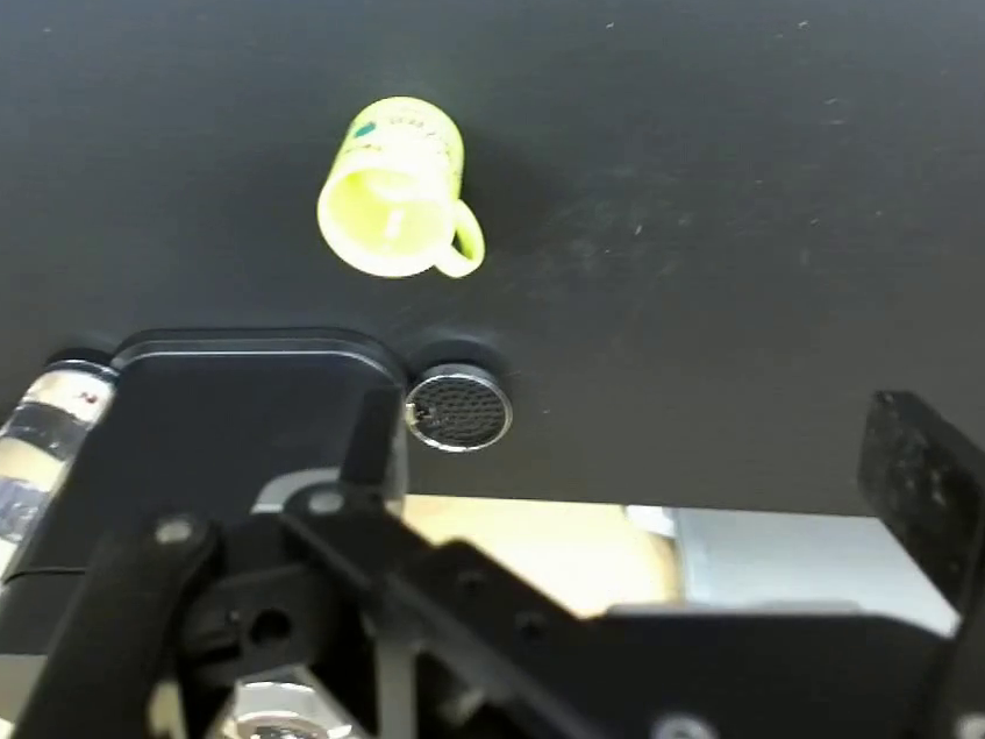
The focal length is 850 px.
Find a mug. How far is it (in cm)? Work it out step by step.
Location: (400, 228)
Opposite edges: (401, 97), (401, 276)
Size in the image = 276 - 97 = 179 px
Real size ≈ 12.4 cm
Depth = focal length · real size / size in the image = 850 · 12.4 / 179 = 58.9 cm
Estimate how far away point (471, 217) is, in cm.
61.7
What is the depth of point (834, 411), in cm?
75.6
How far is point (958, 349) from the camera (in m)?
0.703
